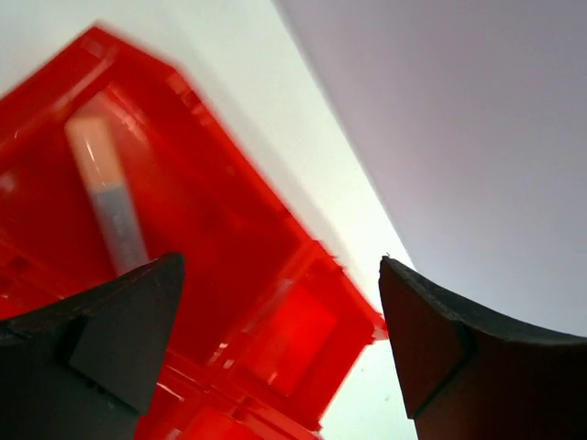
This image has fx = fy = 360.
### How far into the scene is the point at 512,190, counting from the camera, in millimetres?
About 290 mm.

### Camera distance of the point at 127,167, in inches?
9.6 in or so.

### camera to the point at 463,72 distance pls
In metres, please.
Somewhere near 0.244 m.

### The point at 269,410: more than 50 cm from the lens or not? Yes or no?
no

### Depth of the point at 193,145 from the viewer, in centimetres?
23.5 cm, roughly.

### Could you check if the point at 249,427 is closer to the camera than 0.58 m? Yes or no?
yes

